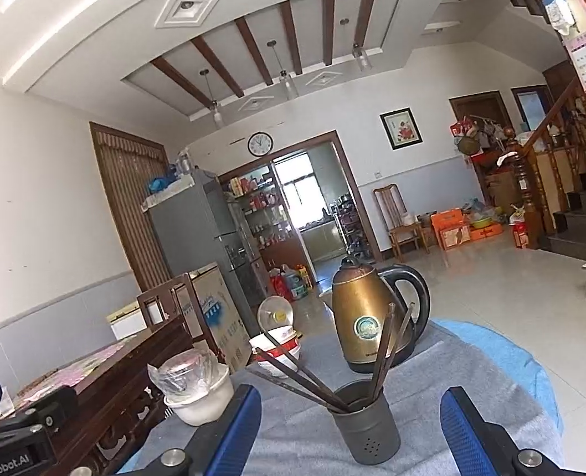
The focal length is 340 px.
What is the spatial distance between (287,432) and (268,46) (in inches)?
141.17

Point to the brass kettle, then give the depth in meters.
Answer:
(369, 319), 0.636 meters

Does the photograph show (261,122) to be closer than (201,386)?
No

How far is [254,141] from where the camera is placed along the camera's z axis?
4.894 meters

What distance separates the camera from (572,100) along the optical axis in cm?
241.7

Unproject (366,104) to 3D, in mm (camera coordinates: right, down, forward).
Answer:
(998, -1996, 4685)

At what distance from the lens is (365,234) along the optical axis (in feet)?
16.055

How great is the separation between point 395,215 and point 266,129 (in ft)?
7.366

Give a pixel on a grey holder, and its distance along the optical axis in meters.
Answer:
[368,429], 0.372 meters

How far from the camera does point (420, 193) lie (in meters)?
4.702

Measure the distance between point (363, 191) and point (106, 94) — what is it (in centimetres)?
357.8

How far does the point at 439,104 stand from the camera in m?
4.563

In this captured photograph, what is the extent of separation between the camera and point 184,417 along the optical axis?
68.0 centimetres

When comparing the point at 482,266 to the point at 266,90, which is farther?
the point at 266,90

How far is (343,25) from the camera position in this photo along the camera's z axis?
10.299 feet

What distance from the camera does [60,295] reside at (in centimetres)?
176.4

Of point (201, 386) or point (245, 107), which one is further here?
point (245, 107)

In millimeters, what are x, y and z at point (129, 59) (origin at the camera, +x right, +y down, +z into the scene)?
(-1377, -1508, 2295)

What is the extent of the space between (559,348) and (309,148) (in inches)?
166.52
